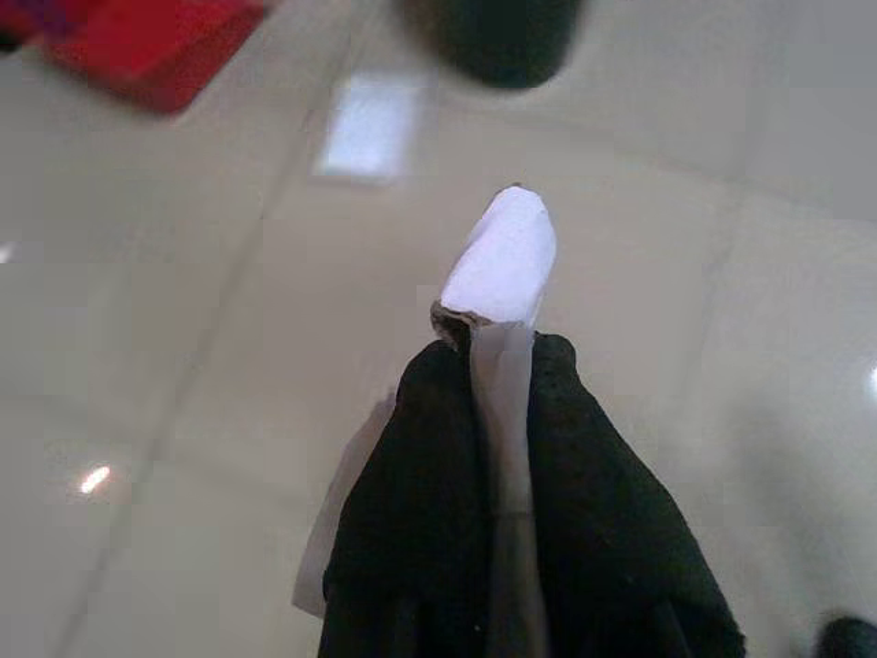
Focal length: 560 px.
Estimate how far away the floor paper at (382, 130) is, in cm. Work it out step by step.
True span ≈ 11.9 cm
Opposite edges: (330, 117), (412, 139)
Span in pixels = √((412 − 330)² + (139 − 117)²) = 85 px
Depth = focal length × true span ÷ span in pixels = 560 × 11.9 ÷ 85 = 78.4 cm
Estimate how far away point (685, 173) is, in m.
0.745
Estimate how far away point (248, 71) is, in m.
0.799
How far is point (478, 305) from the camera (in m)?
0.080
